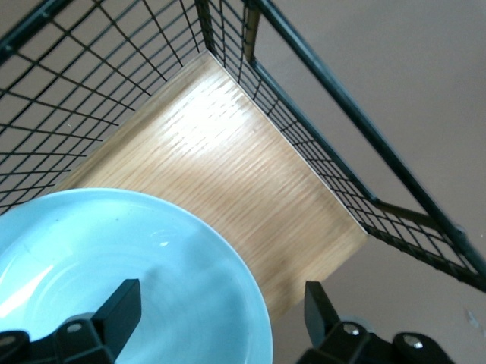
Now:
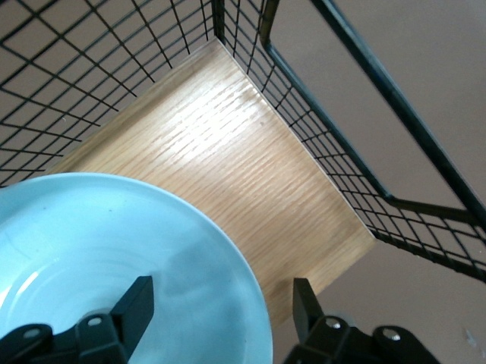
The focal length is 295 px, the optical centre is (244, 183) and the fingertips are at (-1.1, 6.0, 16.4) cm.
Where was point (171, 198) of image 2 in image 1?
[172, 207]
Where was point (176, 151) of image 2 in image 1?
[175, 160]
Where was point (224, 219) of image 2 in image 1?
[223, 222]
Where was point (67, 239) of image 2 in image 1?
[79, 247]
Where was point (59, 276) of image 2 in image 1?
[75, 281]
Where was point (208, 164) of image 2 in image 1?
[205, 172]
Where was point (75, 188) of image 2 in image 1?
[83, 201]
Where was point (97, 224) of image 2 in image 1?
[106, 233]
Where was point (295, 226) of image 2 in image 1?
[290, 226]
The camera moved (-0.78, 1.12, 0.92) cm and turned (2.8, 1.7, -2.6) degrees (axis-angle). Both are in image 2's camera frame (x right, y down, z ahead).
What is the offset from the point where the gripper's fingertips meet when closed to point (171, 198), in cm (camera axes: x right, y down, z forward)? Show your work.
In image 1: (172, 207)
Lens distortion: small
Without the rotation = (172, 207) rotated by (-2.8, -1.7, 2.6) degrees = (161, 218)
Shift in y = 218 - 198 = 20 px
Pixels from centre = 218 - 183 = 35 px
Depth = (focal length * move down - pixels from centre * move ahead) / shift = (295 * 1.12 - 35 * 0.92) / 20 = (330.4 - 32.2) / 20 = 298.2 / 20 = 14.9 cm
Right of the camera = (x - centre x) * depth / focal length = (171 - 244) * 14.9 / 295 = -3.7 cm
Down from the camera = (y - centre y) * depth / focal length = (198 - 183) * 14.9 / 295 = 0.8 cm
From the fingertips = (right, down, depth) - fingertips = (-3.7, 0.8, 14.9) - (-1.1, 6.0, 16.4) = (-2.6, -5.2, -1.5) cm
Between the fingers? no
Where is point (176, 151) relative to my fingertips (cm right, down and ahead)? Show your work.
In image 1: (175, 160)
Lens distortion: small
Without the rotation = (175, 160) rotated by (-2.8, -1.7, 2.6) degrees = (167, 171)
Shift in y = 171 - 151 = 20 px
Pixels from centre = 171 - 183 = -12 px
Depth = (focal length * move down - pixels from centre * move ahead) / shift = (295 * 1.12 - (-12) * 0.92) / 20 = (330.4 - (-11.04)) / 20 = 341.44 / 20 = 17.1 cm
Right of the camera = (x - centre x) * depth / focal length = (176 - 244) * 17.1 / 295 = -3.9 cm
Down from the camera = (y - centre y) * depth / focal length = (151 - 183) * 17.1 / 295 = -1.9 cm
From the fingertips = (right, down, depth) - fingertips = (-3.9, -1.9, 17.1) - (-1.1, 6.0, 16.4) = (-2.8, -7.9, 0.7) cm
Between the fingers? no
